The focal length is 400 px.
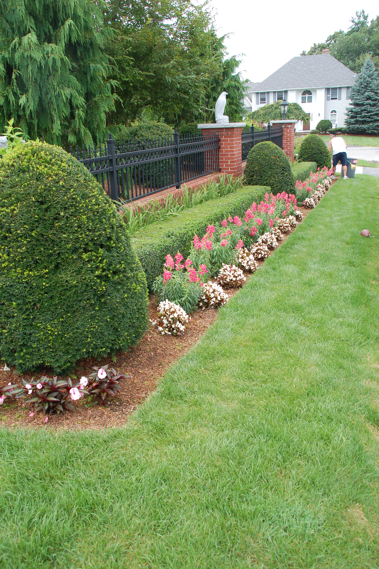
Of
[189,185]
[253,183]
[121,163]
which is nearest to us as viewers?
[121,163]

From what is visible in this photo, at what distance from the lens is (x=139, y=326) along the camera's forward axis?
10.7 ft

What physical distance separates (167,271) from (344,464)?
8.16 ft

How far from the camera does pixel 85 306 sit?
114 inches

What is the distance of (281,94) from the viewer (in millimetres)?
48625

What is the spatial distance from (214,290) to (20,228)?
239 centimetres

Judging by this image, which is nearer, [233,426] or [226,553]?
[226,553]

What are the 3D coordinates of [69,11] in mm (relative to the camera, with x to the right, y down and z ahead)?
(-2018, -4592, 6719)

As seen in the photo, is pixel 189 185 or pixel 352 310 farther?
pixel 189 185

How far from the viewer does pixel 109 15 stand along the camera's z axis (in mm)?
9688

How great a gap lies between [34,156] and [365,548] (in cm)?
300

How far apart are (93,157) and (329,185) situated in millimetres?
9567

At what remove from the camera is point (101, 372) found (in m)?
2.74

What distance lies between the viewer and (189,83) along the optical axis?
35.3ft

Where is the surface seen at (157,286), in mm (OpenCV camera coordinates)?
(-350, 18, 4402)

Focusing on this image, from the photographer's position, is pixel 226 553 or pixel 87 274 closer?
pixel 226 553

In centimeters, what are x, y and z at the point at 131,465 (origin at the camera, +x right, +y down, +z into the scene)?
(-33, 104, 229)

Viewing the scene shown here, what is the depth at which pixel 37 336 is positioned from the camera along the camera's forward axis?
2.82 m

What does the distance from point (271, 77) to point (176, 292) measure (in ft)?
175

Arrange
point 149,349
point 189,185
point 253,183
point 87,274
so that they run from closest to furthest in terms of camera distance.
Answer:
point 87,274 < point 149,349 < point 189,185 < point 253,183

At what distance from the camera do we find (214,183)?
322 inches

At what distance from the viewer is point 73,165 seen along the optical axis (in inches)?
116

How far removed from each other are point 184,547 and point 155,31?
10857 millimetres
